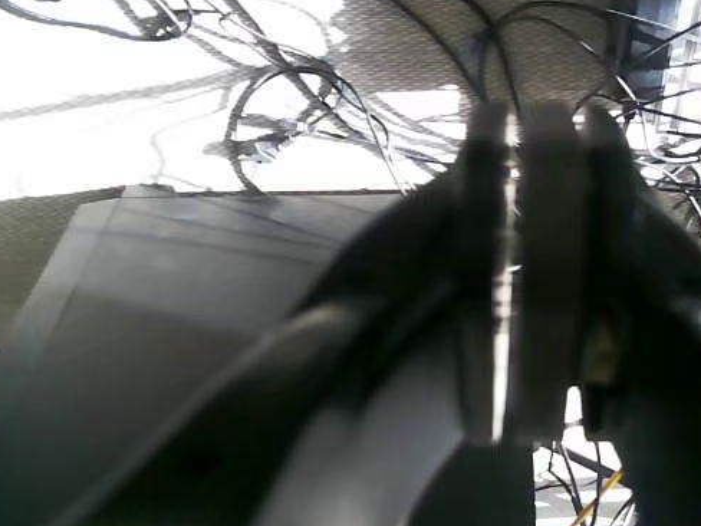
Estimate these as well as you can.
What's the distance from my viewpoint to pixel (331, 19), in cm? 70.2 centimetres
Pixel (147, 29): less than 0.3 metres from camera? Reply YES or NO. NO
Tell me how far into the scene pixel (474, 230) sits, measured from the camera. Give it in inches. 3.8 inches
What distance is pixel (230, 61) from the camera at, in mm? 761 millimetres
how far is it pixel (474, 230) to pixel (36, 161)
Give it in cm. 88.6 centimetres
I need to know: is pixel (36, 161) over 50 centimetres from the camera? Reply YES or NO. YES
